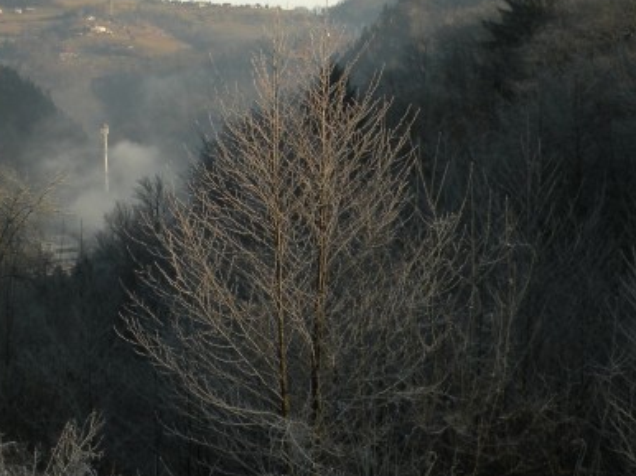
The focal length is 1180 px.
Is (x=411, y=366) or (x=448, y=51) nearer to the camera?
(x=411, y=366)

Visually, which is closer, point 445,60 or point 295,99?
point 295,99

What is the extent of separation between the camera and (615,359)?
2259cm

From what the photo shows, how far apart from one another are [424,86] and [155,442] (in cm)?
3205

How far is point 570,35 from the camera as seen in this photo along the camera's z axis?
2125 inches

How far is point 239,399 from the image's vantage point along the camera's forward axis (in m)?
15.9

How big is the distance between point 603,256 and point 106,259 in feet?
89.3

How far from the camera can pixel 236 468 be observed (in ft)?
67.3

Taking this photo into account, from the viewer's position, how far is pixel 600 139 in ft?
137

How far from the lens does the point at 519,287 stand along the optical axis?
79.4 ft

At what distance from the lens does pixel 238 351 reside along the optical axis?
14.4m

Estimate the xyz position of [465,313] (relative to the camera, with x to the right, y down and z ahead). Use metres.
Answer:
(2.69, 1.39, 22.10)

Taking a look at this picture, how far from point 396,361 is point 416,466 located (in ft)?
4.99

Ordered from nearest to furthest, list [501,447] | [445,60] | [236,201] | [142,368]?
[236,201], [501,447], [142,368], [445,60]

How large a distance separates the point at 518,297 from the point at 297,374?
728 centimetres

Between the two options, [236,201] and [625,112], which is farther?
[625,112]

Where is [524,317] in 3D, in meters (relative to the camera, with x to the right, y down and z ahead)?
(4.35, 1.67, 25.53)

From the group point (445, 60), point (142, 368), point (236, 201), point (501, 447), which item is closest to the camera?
point (236, 201)

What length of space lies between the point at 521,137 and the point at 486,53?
74.3ft

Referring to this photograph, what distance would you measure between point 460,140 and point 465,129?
2.77 metres

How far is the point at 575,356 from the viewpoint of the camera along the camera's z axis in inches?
1012

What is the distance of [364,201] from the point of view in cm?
1529

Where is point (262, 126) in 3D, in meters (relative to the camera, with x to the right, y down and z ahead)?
(-0.70, -1.40, 14.69)
